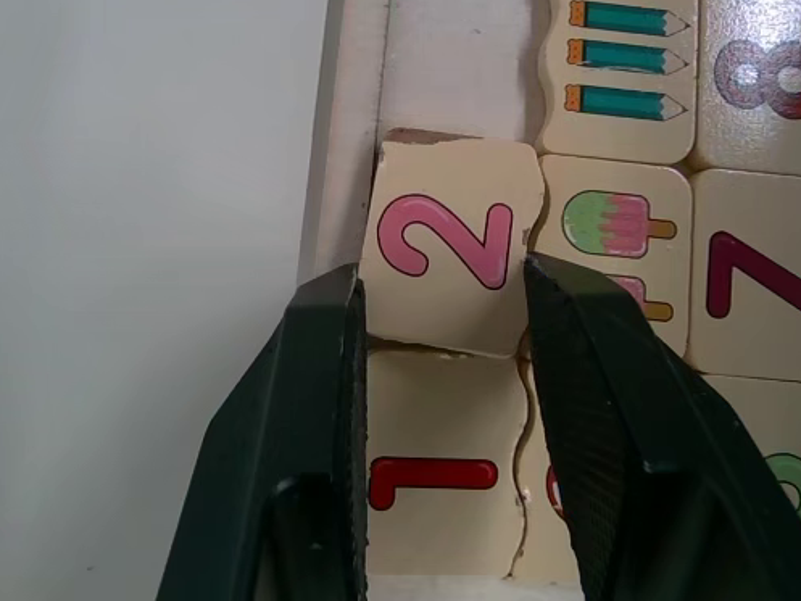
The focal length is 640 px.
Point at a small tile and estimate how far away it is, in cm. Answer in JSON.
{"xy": [767, 319], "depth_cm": 10.9}
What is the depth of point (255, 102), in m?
0.114
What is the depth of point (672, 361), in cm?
7.0
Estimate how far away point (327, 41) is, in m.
0.115
